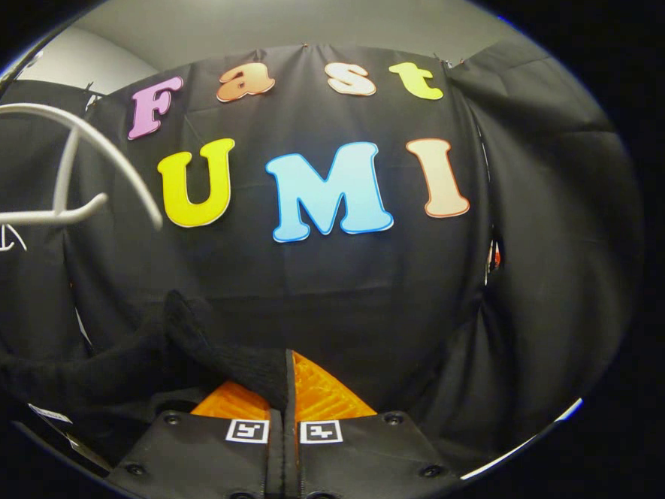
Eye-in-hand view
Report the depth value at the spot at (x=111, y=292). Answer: about 574 mm
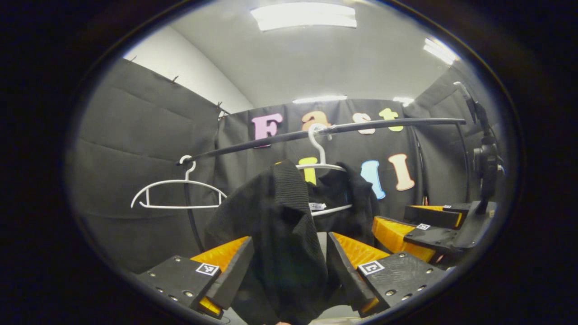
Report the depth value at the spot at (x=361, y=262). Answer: about 71 mm
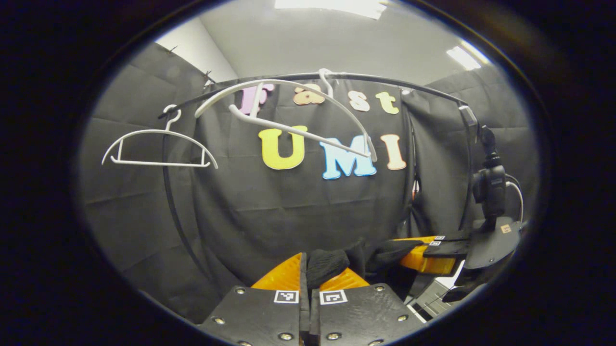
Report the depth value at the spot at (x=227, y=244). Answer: about 848 mm
